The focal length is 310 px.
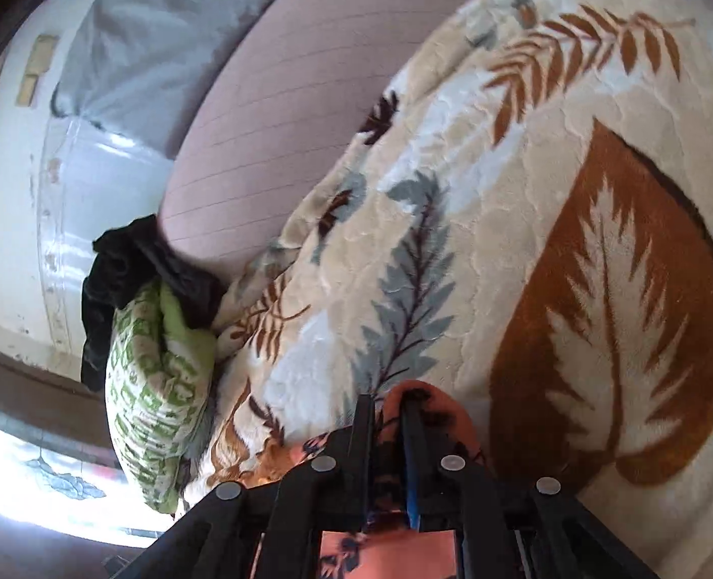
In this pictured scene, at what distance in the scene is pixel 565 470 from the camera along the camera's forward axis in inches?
3.47

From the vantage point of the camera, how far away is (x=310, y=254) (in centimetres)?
30.2

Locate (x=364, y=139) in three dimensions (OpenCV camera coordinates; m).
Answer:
(0.005, -0.141, 0.267)

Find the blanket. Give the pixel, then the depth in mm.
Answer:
(553, 248), 123 mm

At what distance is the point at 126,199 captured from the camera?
1.764 feet

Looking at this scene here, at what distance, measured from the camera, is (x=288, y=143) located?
277mm

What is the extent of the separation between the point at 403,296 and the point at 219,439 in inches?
13.06

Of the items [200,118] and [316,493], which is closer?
[316,493]

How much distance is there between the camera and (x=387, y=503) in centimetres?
8.9

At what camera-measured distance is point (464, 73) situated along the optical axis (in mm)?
194

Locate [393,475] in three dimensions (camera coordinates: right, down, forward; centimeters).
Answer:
(1.2, 6.2, 9.1)

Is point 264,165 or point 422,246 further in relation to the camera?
point 264,165

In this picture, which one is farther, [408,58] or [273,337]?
[273,337]

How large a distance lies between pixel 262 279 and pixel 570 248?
31.7 centimetres

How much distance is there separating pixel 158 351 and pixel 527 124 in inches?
19.22

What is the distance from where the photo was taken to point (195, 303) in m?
0.38

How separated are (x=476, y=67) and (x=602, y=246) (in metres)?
0.18

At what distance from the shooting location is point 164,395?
1.068 feet

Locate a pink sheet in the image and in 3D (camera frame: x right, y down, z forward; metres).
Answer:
[275, 116], at (-0.081, -0.170, 0.263)
